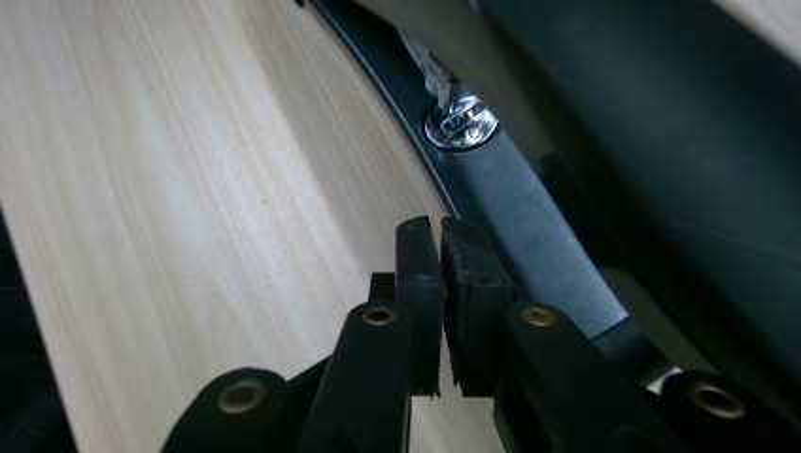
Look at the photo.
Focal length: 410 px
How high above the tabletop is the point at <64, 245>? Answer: 0.0 inches
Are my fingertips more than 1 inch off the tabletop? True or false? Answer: true
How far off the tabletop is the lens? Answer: 5.9 inches
